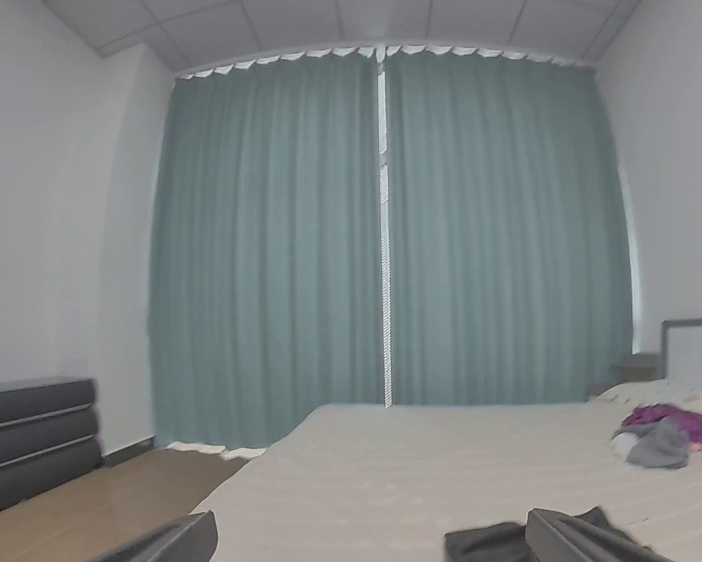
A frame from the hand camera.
Query: Can you tell how far the spot at pixel <419, 385> is from the camera?
Result: Approximately 6.2 ft.
Query: If I drew a straight line from the spot at pixel <619, 413> to the spot at pixel <156, 378>, how long would it be?
Result: Approximately 9.1 ft.
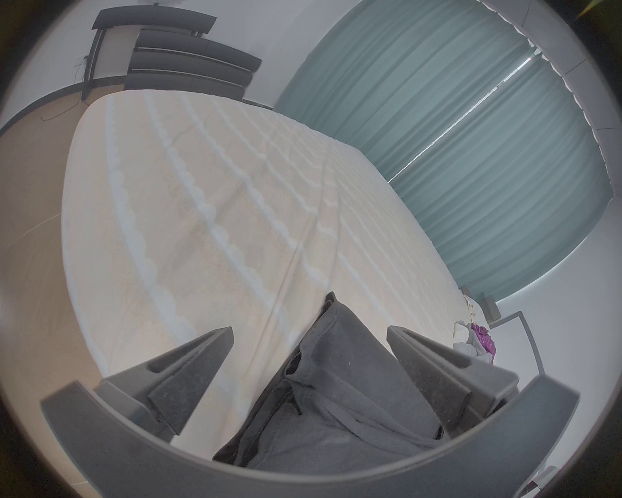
Query: Can you tell how far the spot at pixel <362, 101> is from the camera?
Result: Approximately 4.0 ft.
Query: If I drew a straight line from the spot at pixel <216, 230> to the spot at pixel <362, 101>, how long would it be?
Result: Approximately 6.0 ft.
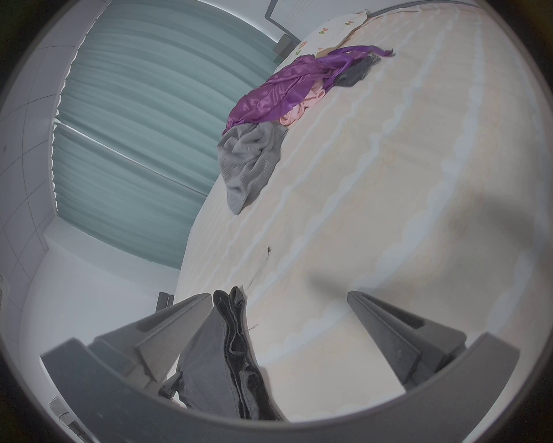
Query: Can you tell how far the spot at pixel <233, 103> is from the camera?
Result: Approximately 3.7 ft.
Query: If I drew a straight line from the spot at pixel <147, 142> to the spot at pixel <176, 251>, how long would it be?
Result: Approximately 5.2 ft.
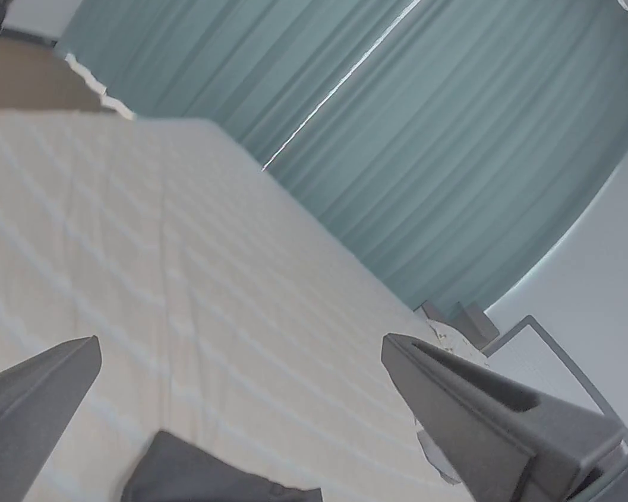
Query: Can you tell how far the spot at pixel <341, 145> is from the camera?
Result: Approximately 5.2 ft.
Query: If I drew a straight line from the spot at pixel <488, 26> to the spot at pixel <405, 10>, how long would it be?
Result: Approximately 1.6 ft.
